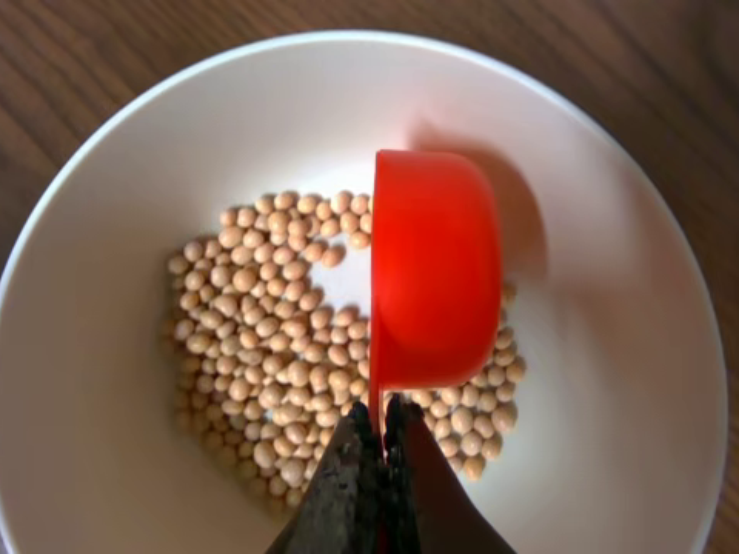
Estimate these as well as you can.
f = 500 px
> In this picture, how far from the camera is pixel [271, 448] (cm)? Round it. Return JSON.
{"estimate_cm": 17}
> What's the camera's distance to pixel [145, 420] (cm)? Round it. Return JSON.
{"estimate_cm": 16}
> Find the distance between pixel [156, 154] and pixel [628, 353]. I need it in cm. Round it. Return JSON.
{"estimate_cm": 13}
> Please determine whether pixel [190, 331] is closer to the camera than pixel [156, 154]. Return JSON.
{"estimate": false}
> Can you tell me whether pixel [350, 337] or pixel [684, 433] is closer to the camera? Return JSON.
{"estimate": "pixel [684, 433]"}
